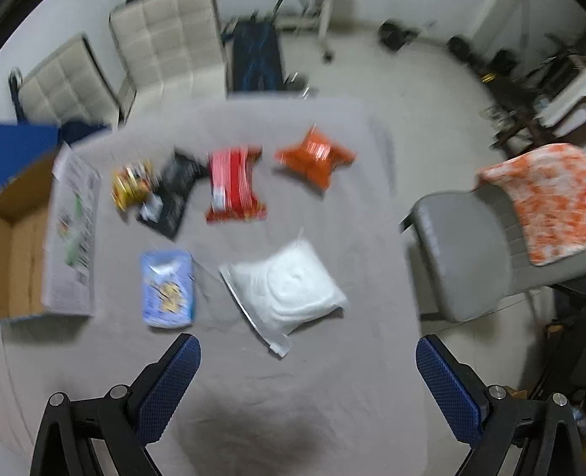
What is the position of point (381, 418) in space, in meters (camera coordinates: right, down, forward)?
(0.125, 0.255, 0.286)

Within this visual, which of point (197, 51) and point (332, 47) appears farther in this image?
point (332, 47)

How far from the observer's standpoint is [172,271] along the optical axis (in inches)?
12.74

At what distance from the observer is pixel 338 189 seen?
0.382m

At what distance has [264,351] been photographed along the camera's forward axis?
0.314 m

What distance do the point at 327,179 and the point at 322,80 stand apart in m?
1.434

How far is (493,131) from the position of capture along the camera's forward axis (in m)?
1.454

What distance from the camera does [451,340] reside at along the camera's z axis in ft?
3.326

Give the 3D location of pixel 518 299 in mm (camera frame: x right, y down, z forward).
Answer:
(1364, 338, 1086)

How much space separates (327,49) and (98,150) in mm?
1764

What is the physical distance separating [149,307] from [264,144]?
30.1 cm

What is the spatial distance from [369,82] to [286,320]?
1730mm

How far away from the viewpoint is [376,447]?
0.271 metres

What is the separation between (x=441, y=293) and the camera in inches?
25.83

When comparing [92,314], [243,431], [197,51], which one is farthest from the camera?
[197,51]

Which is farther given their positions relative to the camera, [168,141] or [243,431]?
[168,141]

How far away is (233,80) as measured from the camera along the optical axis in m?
1.227

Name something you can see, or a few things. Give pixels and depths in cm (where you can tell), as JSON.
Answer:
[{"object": "orange-patterned cloth", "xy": [550, 203]}, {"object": "cartoon bear", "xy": [167, 289], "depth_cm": 31.7}, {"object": "red pack", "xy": [232, 186], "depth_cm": 36.2}, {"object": "white bag", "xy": [287, 289], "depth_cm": 29.6}, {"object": "yellow pack", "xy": [132, 184], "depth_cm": 34.6}, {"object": "empty cardboard box", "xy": [12, 249]}]
